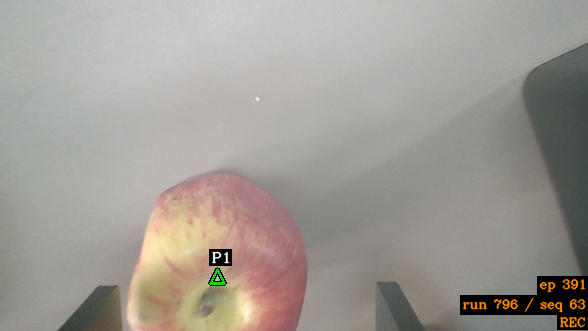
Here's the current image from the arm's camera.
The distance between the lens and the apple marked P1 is 15 cm.
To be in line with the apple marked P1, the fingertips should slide 1 cm left.
